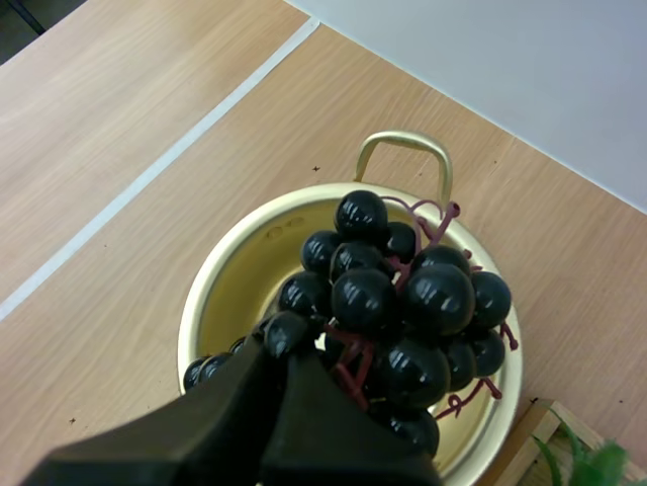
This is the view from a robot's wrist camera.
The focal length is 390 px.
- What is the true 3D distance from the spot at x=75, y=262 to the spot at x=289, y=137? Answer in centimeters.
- 19.4 centimeters
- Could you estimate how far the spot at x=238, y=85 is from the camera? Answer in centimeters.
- 34.3 centimeters
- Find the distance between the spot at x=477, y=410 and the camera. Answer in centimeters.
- 17.2 centimeters
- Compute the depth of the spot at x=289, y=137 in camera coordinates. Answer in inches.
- 12.5 inches
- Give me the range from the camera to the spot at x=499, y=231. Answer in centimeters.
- 27.1 centimeters
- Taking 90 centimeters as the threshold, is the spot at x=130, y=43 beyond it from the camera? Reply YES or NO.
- NO
